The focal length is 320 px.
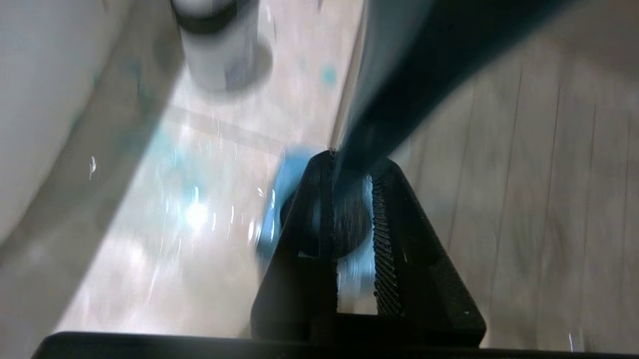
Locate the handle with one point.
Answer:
(404, 75)

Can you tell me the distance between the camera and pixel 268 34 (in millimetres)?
472

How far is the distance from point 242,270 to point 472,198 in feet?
1.181

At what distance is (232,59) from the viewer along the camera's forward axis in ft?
1.204

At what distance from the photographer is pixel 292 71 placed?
18.55 inches

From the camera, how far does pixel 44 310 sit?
35.2cm

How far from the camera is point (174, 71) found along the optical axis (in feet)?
1.413

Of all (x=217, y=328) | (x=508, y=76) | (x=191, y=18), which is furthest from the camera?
(x=508, y=76)

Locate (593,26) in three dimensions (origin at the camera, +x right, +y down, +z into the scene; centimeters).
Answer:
(48.9, -27.8, 56.8)

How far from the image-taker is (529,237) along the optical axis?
51.5 centimetres

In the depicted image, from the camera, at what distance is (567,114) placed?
58.4 cm

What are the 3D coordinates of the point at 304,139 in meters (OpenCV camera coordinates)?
(-0.024, -0.059, 0.459)

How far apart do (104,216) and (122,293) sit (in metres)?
0.094

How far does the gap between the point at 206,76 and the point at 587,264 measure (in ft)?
2.175

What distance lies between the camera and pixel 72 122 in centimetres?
39.0

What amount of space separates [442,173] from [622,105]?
0.452 m

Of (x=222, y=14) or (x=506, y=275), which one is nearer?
(x=222, y=14)

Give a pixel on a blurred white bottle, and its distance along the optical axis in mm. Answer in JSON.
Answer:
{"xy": [217, 50], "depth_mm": 333}
